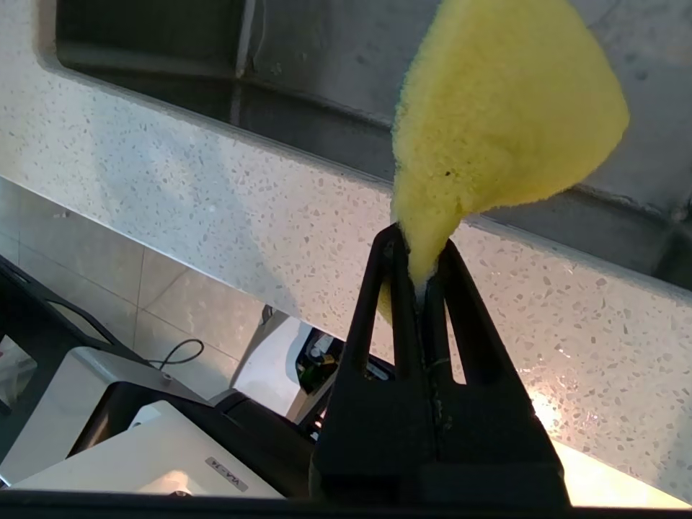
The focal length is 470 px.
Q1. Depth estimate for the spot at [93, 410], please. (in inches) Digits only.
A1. 16.5

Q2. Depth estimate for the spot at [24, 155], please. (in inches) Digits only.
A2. 14.9

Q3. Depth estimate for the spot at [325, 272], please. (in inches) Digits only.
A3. 11.4

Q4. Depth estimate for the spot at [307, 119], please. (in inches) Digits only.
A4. 18.8

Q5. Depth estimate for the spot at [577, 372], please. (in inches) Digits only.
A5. 9.5

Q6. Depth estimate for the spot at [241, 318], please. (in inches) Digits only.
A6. 60.2

